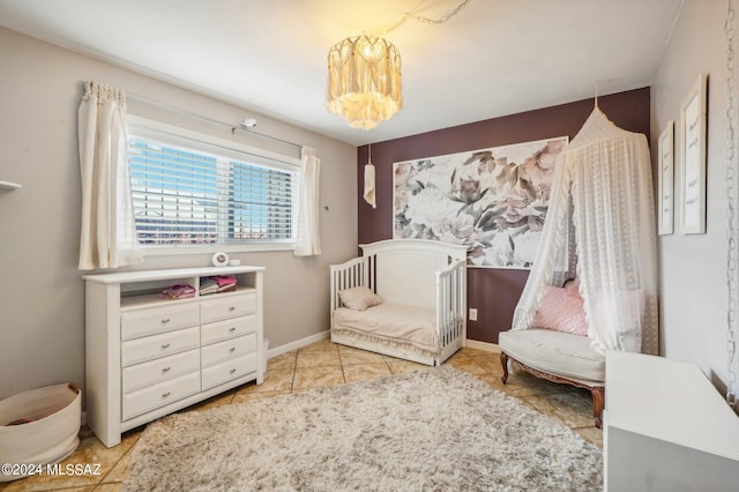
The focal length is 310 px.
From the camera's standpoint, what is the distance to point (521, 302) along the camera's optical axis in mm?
2518

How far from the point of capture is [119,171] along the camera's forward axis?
204cm

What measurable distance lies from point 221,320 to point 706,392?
8.38ft

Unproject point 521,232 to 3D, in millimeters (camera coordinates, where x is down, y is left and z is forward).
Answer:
(-130, -1491, 3008)

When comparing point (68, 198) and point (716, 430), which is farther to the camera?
point (68, 198)

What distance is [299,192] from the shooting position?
3.30 meters

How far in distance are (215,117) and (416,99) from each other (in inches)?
69.2

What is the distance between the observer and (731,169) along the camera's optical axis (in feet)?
3.41

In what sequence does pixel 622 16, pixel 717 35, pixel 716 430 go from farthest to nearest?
pixel 622 16
pixel 717 35
pixel 716 430

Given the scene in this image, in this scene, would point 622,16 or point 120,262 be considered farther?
point 120,262

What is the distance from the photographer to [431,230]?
140 inches

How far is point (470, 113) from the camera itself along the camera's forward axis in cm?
304

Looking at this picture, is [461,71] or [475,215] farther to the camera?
[475,215]

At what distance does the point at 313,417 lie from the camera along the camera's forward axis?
1994 mm

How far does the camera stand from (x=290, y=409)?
209 centimetres

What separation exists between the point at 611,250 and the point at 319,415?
219cm

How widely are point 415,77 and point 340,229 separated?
2.01 meters

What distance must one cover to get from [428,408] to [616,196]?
1.89 m

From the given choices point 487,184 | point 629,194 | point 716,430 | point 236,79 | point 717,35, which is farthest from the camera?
point 487,184

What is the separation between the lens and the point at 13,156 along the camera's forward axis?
5.71 ft

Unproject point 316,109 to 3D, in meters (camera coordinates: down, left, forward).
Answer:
(-1.29, 0.49, 2.88)

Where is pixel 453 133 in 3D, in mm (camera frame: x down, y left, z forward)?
(-1255, -933, 3414)

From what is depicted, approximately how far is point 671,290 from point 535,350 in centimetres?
85
